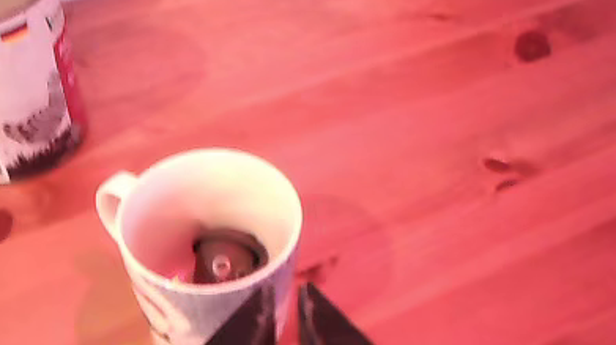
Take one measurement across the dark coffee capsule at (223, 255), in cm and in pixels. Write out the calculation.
Real span ≈ 3.5 cm
Endpoints: (196, 255), (267, 255)
Span in the image = 267 - 196 = 71 px
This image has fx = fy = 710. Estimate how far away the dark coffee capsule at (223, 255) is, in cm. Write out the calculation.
Depth = focal length * real span / span in the image = 710 * 3.5 / 71 = 35.0 cm
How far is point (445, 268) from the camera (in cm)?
38.7
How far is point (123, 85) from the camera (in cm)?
50.2
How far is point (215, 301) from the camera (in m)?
0.281
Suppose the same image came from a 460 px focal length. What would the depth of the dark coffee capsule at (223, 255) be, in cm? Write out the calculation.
Depth = focal length * real span / span in the image = 460 * 3.5 / 71 = 22.7 cm
